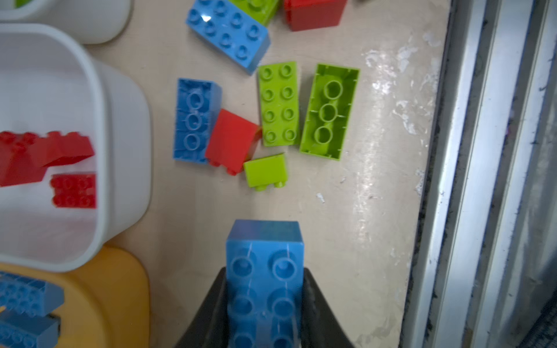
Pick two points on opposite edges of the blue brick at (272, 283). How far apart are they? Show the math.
True size ≈ 3.0 cm
Edges: (227, 283), (302, 283)
Size in pixels = 302 - 227 = 75 px
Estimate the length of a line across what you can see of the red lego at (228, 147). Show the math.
True size ≈ 3.7 cm
Edges: (221, 164), (243, 118)
Size in pixels = sqrt((243 - 221)^2 + (164 - 118)^2) = 51 px
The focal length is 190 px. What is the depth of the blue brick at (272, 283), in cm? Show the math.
Depth = focal length * true size / size in pixels = 190 * 3.0 / 75 = 7.6 cm
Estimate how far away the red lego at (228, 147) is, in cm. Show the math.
Depth = focal length * true size / size in pixels = 190 * 3.7 / 51 = 13.8 cm
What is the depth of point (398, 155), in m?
0.164
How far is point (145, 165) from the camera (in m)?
0.180
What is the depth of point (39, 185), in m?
0.218
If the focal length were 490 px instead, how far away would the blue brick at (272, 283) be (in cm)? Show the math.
Depth = focal length * true size / size in pixels = 490 * 3.0 / 75 = 19.6 cm
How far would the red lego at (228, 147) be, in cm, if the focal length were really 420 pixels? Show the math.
Depth = focal length * true size / size in pixels = 420 * 3.7 / 51 = 30.5 cm
